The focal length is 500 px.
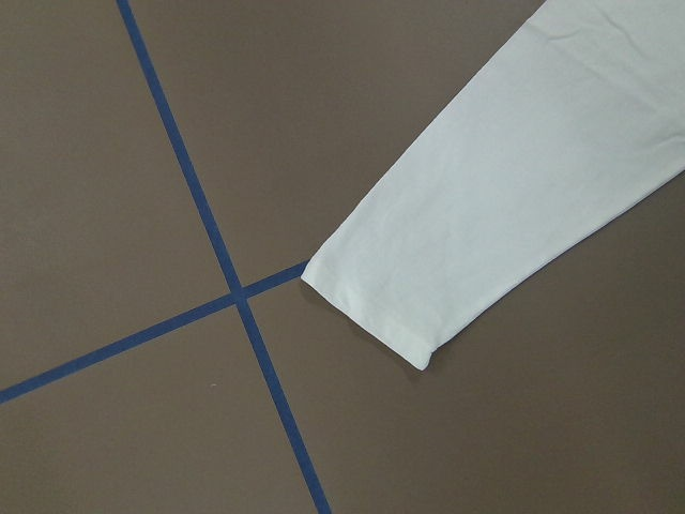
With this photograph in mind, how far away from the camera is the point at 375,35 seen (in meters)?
0.439

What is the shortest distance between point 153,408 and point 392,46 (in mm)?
369

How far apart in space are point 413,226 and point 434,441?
0.175m

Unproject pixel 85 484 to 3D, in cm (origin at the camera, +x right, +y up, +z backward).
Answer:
(-21.0, -18.3, -40.3)

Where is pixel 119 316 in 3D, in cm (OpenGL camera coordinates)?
(-18.8, -4.7, -41.8)

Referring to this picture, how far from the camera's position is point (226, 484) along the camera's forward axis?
1.310 feet

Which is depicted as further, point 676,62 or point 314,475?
point 676,62

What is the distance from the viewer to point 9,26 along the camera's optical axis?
1.487 feet

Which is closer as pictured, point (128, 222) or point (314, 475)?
point (314, 475)

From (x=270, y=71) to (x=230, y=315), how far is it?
21.6 cm

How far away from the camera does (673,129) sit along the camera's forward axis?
418mm

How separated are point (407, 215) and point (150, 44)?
0.908ft

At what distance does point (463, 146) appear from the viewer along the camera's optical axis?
424 mm

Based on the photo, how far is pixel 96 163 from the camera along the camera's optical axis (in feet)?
1.425

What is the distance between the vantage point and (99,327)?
417 mm

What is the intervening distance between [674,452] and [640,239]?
0.170 metres

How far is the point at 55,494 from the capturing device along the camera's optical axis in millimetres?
403

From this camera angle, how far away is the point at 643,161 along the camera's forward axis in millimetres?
417

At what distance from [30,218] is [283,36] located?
27.2cm

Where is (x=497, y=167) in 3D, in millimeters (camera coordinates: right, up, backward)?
(130, 78, -421)
